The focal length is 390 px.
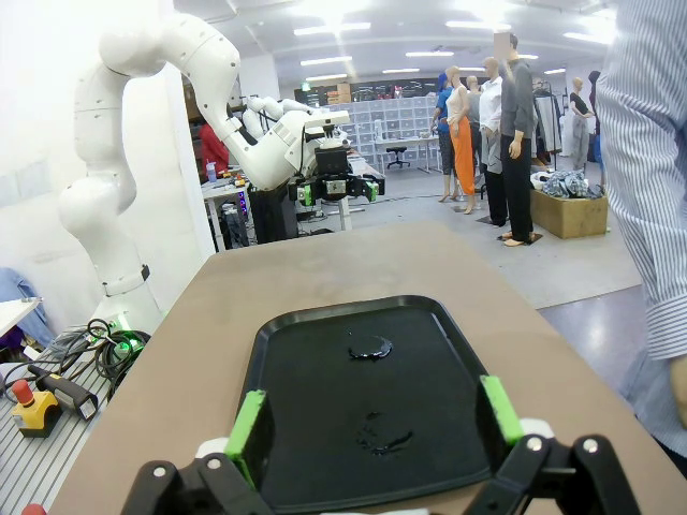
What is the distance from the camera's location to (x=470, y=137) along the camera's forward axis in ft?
12.554

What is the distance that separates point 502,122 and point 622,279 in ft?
5.039

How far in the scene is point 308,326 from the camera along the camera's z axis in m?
0.537

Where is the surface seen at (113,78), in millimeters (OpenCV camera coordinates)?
(-448, -385, 632)

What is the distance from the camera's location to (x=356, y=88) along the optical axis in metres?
5.409

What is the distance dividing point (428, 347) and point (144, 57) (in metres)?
0.712

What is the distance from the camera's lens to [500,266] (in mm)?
2815

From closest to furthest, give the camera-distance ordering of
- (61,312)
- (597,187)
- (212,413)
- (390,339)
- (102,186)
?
1. (212,413)
2. (390,339)
3. (102,186)
4. (61,312)
5. (597,187)

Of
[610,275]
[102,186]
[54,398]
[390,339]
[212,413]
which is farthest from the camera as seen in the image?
[610,275]

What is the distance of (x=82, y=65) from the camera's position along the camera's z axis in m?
1.495

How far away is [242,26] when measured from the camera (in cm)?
423.1

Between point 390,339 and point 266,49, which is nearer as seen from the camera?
point 390,339

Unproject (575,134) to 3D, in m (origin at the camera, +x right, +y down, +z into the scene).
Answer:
(3.341, -1.889, 4.522)

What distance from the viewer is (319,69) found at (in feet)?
17.432

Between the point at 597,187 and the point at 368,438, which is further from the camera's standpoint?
the point at 597,187

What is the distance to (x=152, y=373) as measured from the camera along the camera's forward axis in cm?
48.5

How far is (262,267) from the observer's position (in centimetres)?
81.8

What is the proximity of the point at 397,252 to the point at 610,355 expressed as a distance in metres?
1.610

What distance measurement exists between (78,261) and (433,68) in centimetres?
549.4

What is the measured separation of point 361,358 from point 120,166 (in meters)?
0.668

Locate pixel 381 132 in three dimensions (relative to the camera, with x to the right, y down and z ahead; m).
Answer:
(0.665, -2.015, 5.472)

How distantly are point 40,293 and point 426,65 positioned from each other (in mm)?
5740

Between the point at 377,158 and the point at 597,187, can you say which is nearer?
the point at 597,187
